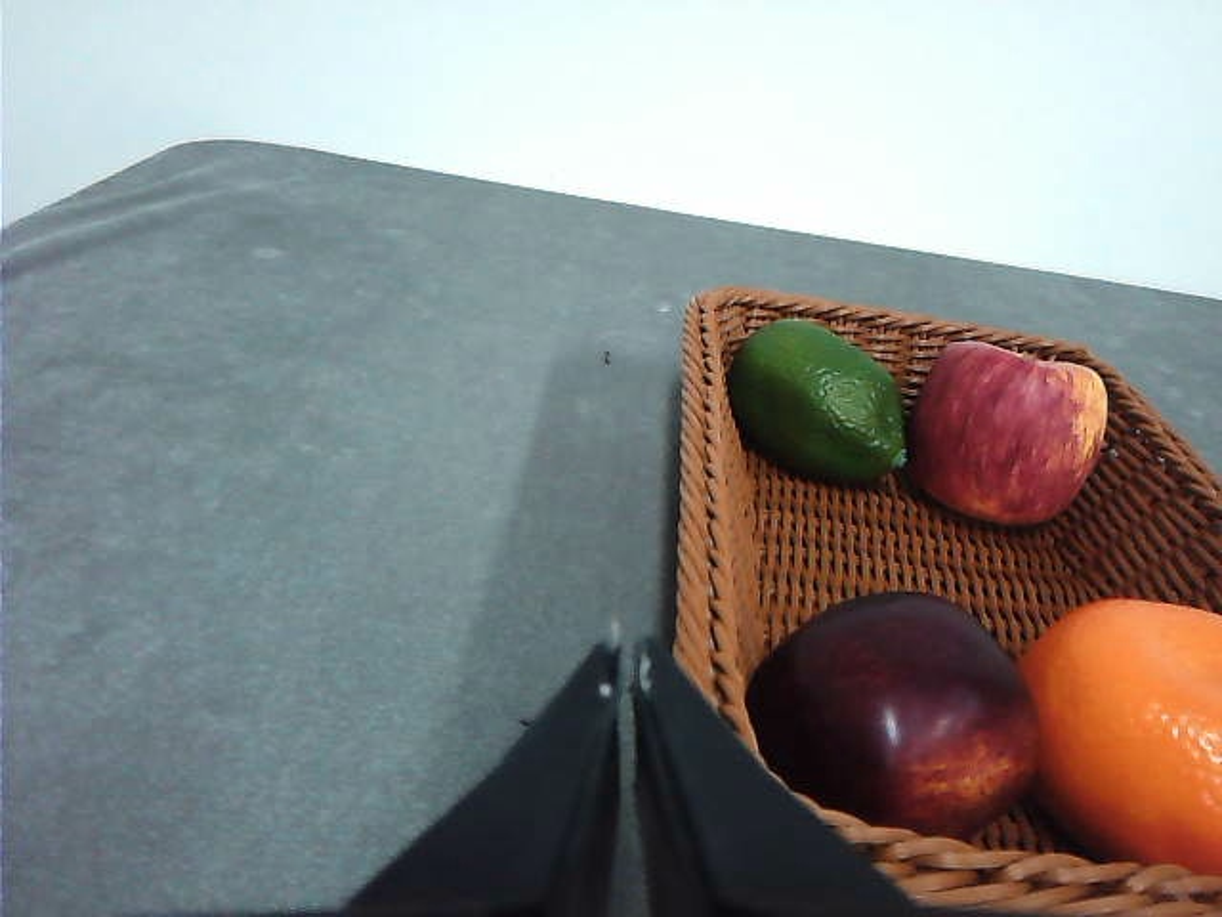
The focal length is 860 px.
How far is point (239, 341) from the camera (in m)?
0.427
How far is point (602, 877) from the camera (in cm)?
9.9
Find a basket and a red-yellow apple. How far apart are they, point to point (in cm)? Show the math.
Basket: pixel (778, 545), depth ≈ 33.3 cm
Red-yellow apple: pixel (1007, 425), depth ≈ 32.8 cm
Offset in the image plane ≈ 9.7 cm
Depth offset = 33.3 − 32.8 = 0.5 cm
Straight-line distance = √(offset in the image plane² + depth offset²) = √(9.7² + 0.5²) = 9.7 cm
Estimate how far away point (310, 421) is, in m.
0.376
